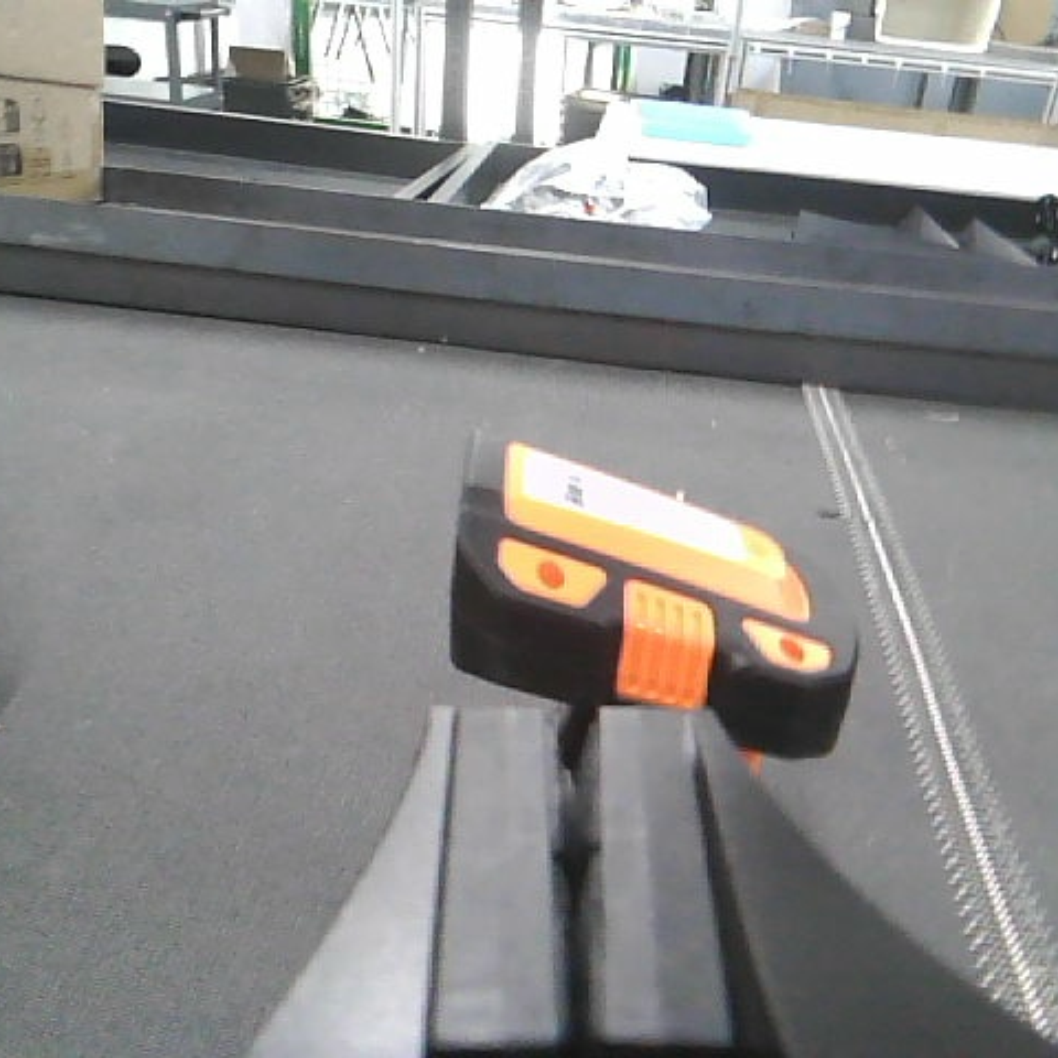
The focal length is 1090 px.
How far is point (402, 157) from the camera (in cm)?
172.7
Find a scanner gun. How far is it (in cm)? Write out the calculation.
Location: (649, 607)
Endpoints: (457, 545), (852, 684)
Size in pixels = √((852 - 457)² + (684 - 545)²) = 419 px
True size ≈ 9.4 cm
Depth = focal length · true size / size in pixels = 1090 · 9.4 / 419 = 24.5 cm
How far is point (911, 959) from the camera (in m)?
0.080
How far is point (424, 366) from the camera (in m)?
0.805
